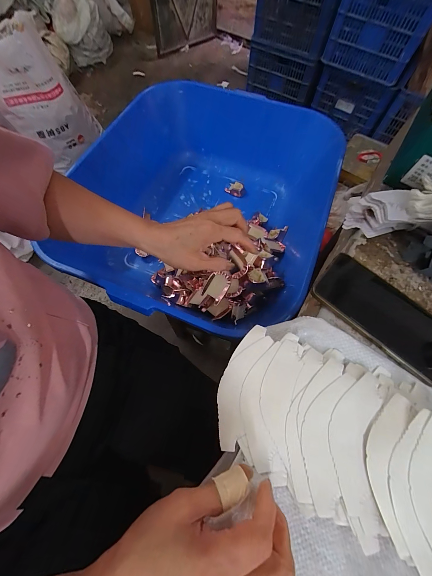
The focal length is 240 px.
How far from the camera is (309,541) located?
0.203 meters

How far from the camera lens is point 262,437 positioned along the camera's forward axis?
0.229 m

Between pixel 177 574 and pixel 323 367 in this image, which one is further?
pixel 323 367

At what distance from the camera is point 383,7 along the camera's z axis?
1255 mm

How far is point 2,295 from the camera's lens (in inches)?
7.01

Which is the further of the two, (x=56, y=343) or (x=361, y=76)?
(x=361, y=76)

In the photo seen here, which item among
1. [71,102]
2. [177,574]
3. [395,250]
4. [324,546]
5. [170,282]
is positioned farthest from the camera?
[71,102]

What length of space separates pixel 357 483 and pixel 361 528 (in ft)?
0.098

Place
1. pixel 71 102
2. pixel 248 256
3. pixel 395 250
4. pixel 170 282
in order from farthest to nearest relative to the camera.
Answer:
pixel 71 102 > pixel 170 282 > pixel 248 256 > pixel 395 250

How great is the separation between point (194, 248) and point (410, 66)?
2.155 m

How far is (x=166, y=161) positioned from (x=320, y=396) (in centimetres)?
70.3

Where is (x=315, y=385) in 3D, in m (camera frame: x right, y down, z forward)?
(0.099, 0.097, 0.241)

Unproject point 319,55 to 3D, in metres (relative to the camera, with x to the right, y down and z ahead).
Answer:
(0.598, -1.338, 1.394)

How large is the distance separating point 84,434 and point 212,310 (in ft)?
0.822

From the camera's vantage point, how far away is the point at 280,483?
0.707 feet

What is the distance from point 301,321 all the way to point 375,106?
1.819 m

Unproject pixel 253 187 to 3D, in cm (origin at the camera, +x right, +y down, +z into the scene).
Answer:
(11.2, -29.8, 72.0)

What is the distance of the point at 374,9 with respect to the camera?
1273 mm

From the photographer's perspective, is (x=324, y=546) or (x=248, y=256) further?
(x=248, y=256)

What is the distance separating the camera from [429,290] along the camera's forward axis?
0.314 meters

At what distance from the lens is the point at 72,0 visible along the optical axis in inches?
57.21

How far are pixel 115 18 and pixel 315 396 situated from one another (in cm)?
253.5

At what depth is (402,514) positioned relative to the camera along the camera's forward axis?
19.5 centimetres
